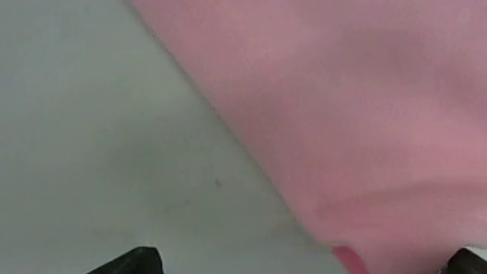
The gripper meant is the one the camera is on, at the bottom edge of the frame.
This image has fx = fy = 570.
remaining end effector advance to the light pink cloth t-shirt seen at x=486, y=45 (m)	0.03
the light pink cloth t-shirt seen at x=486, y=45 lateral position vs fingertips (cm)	right 5
